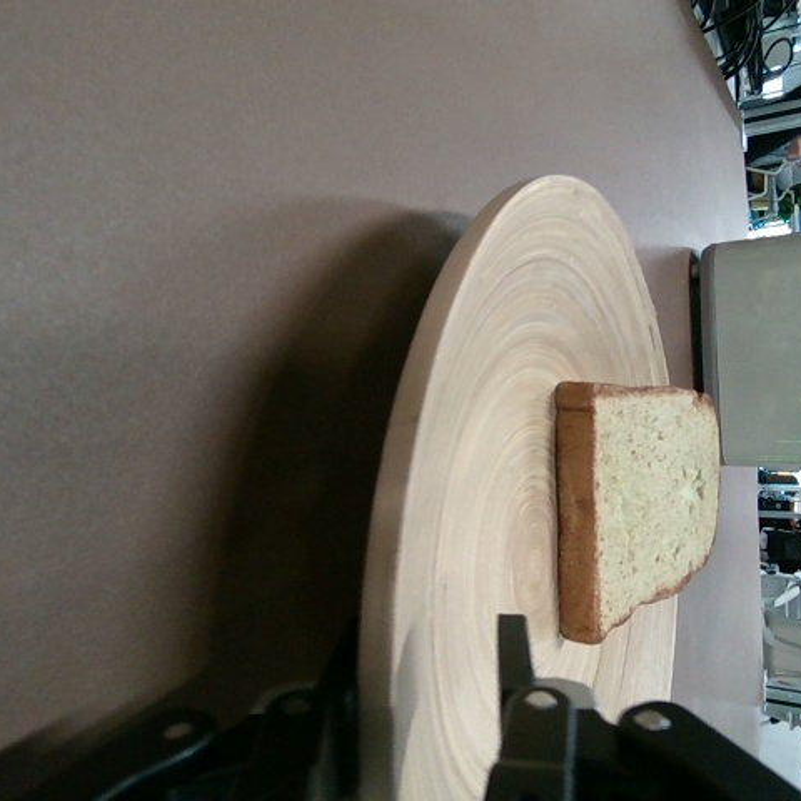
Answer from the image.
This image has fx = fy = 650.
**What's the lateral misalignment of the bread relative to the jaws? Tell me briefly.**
Probably 7.8 cm to the right.

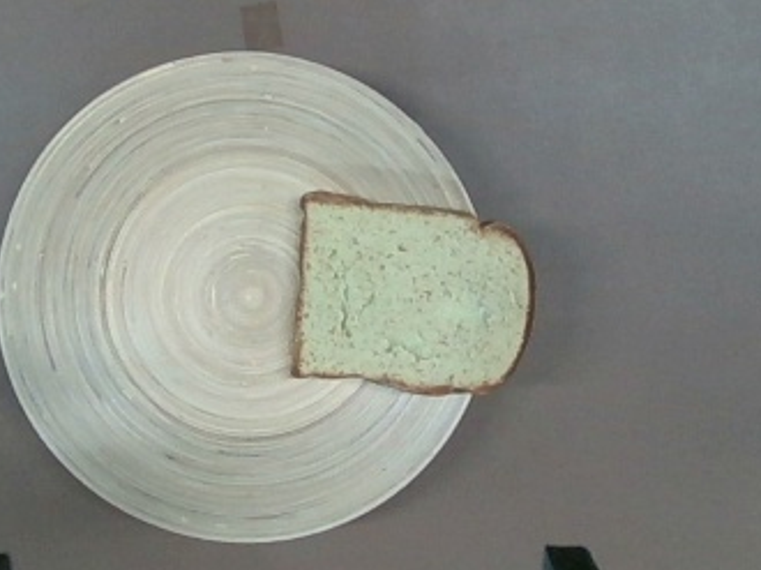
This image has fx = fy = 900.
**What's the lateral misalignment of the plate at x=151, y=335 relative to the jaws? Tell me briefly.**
Probably 11.2 cm to the left.

